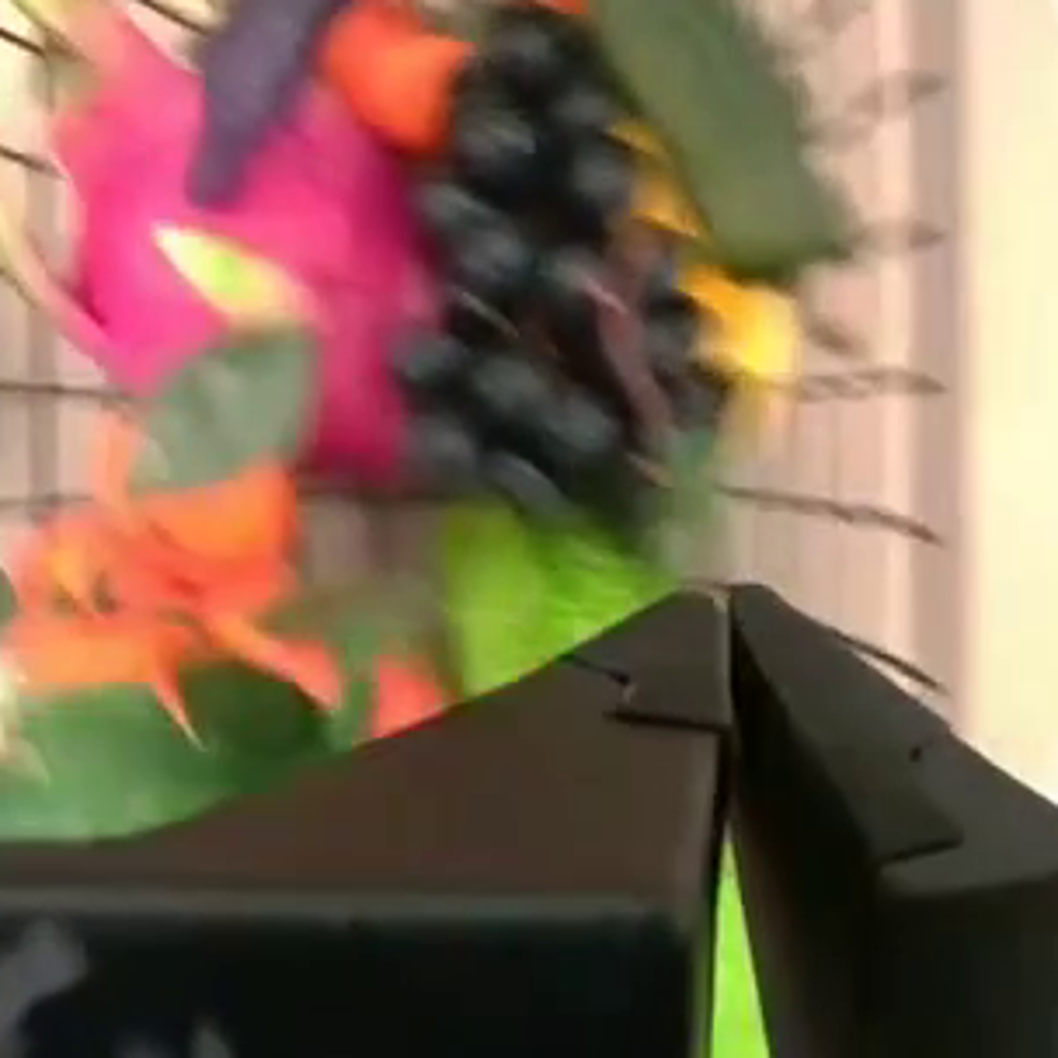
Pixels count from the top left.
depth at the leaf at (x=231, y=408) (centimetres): 22.2
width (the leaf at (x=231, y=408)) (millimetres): 33
